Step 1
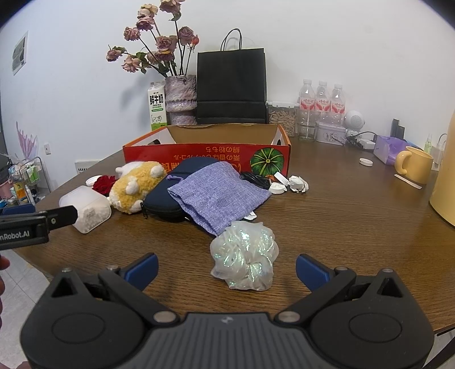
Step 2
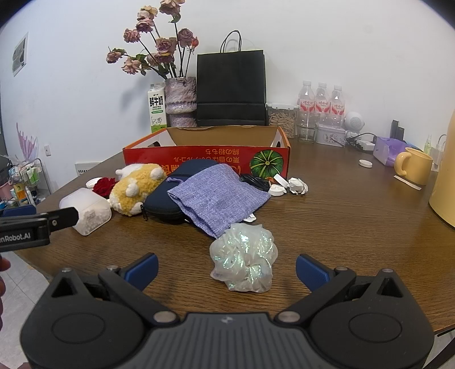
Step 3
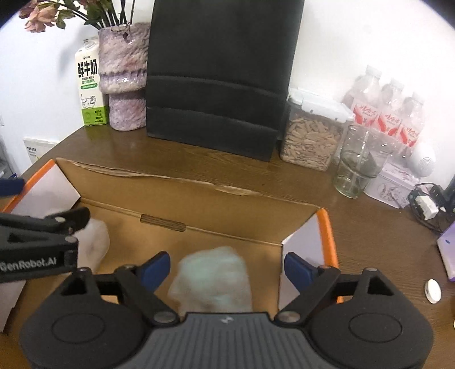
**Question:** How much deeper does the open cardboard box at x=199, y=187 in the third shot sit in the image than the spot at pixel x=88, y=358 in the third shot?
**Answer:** 17.0 centimeters

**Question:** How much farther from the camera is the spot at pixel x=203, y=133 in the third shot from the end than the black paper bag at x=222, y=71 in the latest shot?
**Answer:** 28.8 centimeters

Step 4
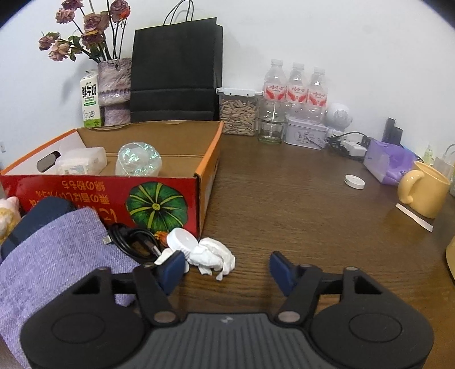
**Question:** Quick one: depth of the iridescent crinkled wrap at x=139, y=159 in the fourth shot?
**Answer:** 25.5 centimeters

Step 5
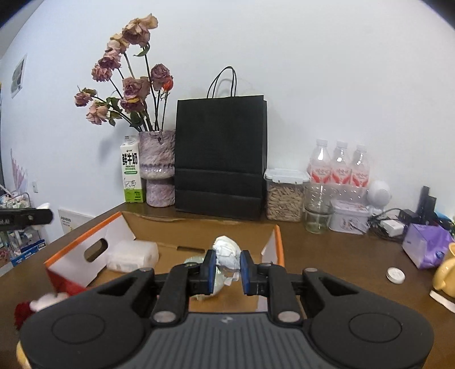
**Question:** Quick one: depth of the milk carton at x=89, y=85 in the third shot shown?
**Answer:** 35.9 centimeters

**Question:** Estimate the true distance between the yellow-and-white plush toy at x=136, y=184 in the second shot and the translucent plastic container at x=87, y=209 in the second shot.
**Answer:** 8.5 centimeters

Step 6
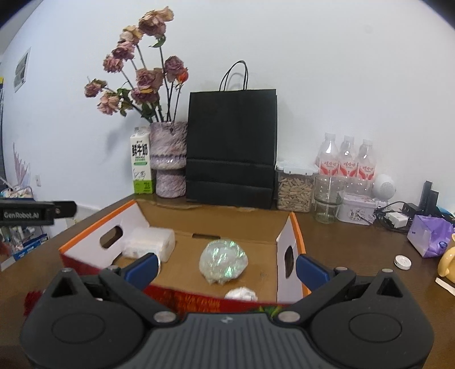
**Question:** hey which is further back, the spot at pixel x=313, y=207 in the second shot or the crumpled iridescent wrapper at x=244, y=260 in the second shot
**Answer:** the spot at pixel x=313, y=207 in the second shot

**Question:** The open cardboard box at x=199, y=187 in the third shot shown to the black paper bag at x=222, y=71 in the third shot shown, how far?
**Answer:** 21.8 centimeters

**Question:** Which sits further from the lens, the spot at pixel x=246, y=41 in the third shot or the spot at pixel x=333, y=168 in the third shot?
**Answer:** the spot at pixel x=333, y=168 in the third shot

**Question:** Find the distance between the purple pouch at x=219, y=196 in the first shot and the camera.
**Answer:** 27.6 centimeters

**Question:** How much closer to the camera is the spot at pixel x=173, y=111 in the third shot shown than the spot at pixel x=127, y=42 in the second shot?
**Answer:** 20.6 centimeters

